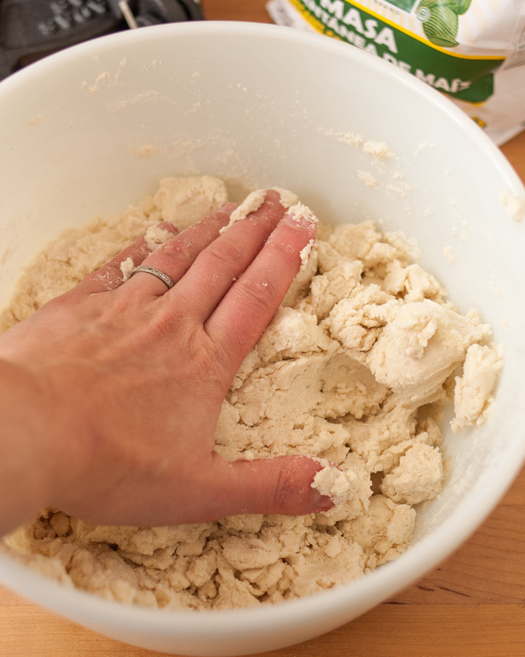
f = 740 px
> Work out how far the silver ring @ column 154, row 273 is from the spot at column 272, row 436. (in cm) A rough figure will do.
Approx. 9 cm
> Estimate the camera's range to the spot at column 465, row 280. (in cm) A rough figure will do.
Approx. 35 cm
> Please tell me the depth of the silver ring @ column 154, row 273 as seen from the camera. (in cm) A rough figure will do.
Approx. 35 cm
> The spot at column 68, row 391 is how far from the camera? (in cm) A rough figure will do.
Approx. 27 cm
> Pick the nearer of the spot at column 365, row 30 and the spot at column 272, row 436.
The spot at column 272, row 436
